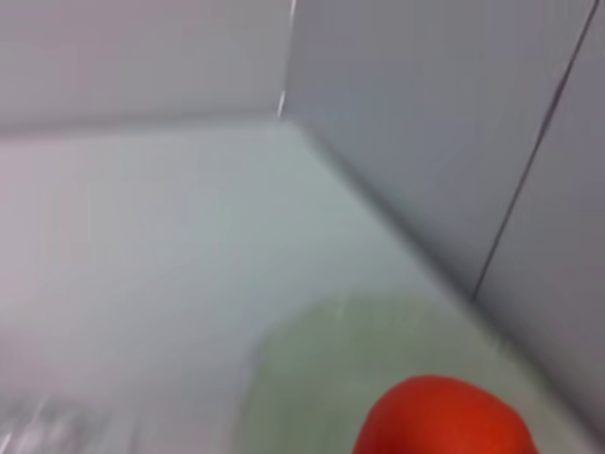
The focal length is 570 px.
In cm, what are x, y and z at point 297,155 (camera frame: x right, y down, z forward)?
(-1.6, -10.2, 80.2)

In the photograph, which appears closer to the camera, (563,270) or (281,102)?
(563,270)

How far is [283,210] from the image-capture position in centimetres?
68.4

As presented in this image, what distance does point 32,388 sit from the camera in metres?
0.431

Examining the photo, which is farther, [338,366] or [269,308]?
[269,308]

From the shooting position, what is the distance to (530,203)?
0.498m

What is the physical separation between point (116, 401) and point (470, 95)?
40.0 centimetres

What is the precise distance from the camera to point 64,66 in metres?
0.675

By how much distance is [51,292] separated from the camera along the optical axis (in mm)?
515

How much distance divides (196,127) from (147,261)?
285mm

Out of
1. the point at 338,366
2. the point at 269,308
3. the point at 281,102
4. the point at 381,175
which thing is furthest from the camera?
the point at 281,102

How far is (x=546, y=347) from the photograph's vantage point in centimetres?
50.4

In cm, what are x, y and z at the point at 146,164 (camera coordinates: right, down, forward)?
(-20.4, -8.1, 72.0)

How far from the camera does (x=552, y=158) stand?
0.472m

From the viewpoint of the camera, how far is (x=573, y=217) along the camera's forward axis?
46.3cm

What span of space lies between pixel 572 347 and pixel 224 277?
31.9cm

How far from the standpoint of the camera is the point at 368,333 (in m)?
0.484

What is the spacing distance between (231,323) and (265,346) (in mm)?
53

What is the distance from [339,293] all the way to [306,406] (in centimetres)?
15.6

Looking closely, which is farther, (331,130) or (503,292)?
(331,130)

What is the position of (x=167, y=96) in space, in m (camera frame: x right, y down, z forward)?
(-0.184, -0.173, 0.752)

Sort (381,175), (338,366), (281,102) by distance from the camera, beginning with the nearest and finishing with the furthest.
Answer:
(338,366) → (381,175) → (281,102)

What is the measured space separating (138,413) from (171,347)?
2.74 inches
